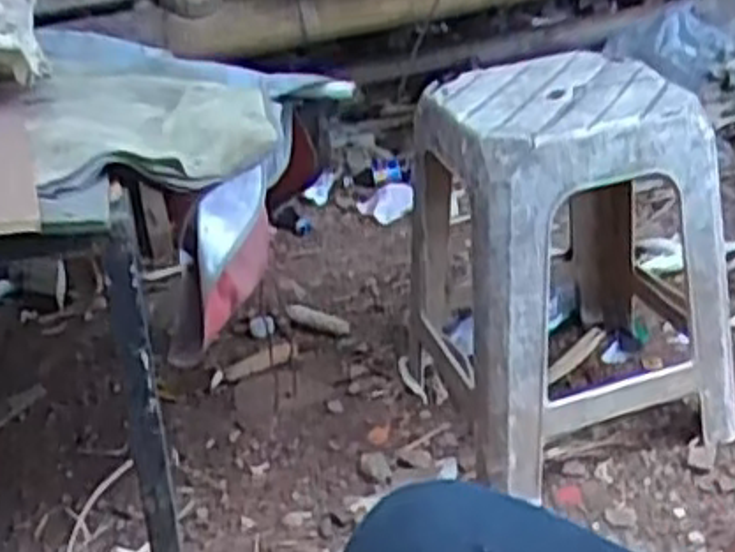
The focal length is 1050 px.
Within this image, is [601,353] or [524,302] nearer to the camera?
[524,302]

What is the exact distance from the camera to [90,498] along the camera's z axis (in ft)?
4.690

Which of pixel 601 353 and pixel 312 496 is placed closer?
pixel 312 496

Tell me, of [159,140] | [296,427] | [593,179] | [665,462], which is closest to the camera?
[159,140]

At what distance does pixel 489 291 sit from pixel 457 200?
2.485ft

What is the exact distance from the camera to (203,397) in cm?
164.8

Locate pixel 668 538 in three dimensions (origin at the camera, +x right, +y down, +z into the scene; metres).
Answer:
(0.361, 0.315, 1.242)

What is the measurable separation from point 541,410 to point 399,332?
20.36 inches

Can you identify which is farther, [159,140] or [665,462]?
[665,462]

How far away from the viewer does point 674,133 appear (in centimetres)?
121.6

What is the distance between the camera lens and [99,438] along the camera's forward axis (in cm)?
156.9

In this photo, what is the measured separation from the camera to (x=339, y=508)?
1356 millimetres

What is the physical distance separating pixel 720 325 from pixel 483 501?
2.997 ft

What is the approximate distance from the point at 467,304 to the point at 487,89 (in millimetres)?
443

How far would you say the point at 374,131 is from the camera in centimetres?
260.2

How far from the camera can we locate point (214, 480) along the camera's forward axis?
1455mm

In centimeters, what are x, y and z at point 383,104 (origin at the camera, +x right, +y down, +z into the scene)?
(4.1, -43.1, 266.3)

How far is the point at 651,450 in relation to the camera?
140.5cm

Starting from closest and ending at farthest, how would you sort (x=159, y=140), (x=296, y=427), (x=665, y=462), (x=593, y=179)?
(x=159, y=140)
(x=593, y=179)
(x=665, y=462)
(x=296, y=427)

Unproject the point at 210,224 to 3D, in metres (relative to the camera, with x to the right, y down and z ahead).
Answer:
(-0.166, -0.054, 1.132)

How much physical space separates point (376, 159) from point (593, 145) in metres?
1.327

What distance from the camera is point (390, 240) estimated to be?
2054mm

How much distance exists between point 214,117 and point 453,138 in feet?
0.970
